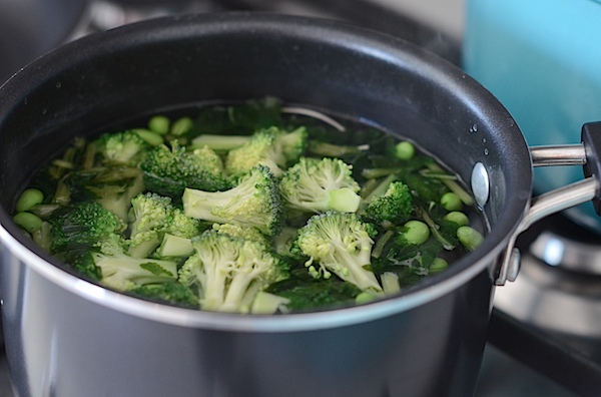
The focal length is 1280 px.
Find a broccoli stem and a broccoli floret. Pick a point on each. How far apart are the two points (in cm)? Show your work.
Broccoli stem: at (218, 141), depth: about 51.0 cm
Broccoli floret: at (229, 271), depth: about 42.3 cm
Gap in the image plane: about 4.8 cm
Depth gap = 51.0 - 42.3 = 8.7 cm
Total distance = sqrt(gap in the image plane^2 + depth gap^2) = sqrt(4.8^2 + 8.7^2) = 9.9 cm
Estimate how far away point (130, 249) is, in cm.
44.6
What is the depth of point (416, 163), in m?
0.505
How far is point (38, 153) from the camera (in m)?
0.485
